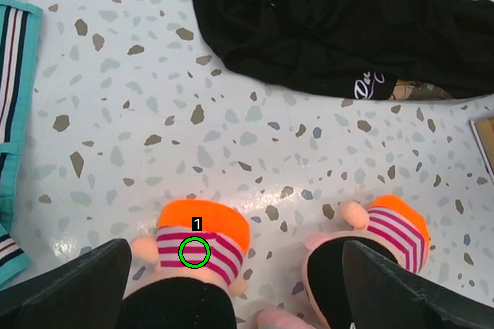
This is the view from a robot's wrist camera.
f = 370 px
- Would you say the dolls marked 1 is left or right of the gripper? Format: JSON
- {"value": "left"}
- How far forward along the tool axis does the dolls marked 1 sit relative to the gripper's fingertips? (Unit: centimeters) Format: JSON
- {"value_cm": 8.7}
